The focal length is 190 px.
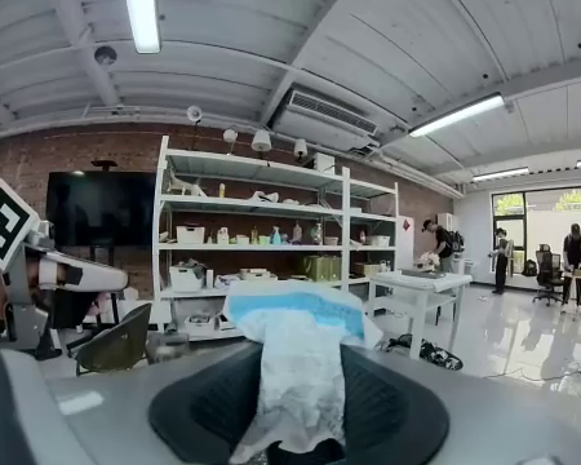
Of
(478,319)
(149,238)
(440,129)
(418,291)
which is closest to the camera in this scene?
(418,291)

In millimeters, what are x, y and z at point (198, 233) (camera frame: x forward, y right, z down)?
(1632, -809, -3)

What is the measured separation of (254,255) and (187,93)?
7.282ft

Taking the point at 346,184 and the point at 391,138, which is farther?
the point at 391,138

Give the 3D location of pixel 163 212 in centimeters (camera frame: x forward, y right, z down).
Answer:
(202.6, -144.8, -24.7)

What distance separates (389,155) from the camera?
139.06 inches

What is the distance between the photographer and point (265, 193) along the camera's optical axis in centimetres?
252.6

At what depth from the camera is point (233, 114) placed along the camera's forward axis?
255.1 cm

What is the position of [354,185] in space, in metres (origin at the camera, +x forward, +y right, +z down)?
(2.430, 0.822, -0.621)

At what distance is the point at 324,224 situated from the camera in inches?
110.88

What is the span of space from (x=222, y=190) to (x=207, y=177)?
1.287 feet

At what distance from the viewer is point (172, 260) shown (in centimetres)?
204.9

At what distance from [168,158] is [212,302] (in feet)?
5.345

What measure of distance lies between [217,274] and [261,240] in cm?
78.2

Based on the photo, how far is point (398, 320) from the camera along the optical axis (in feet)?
7.502

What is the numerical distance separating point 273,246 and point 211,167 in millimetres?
1052

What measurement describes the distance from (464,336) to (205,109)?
4.367 metres

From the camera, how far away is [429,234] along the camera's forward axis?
3992 mm

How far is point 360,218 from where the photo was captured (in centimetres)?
256.1

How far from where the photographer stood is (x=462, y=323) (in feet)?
6.252

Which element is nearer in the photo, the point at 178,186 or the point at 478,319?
the point at 178,186

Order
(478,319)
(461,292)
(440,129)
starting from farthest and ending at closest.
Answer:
(440,129)
(478,319)
(461,292)

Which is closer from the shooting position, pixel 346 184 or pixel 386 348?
pixel 386 348
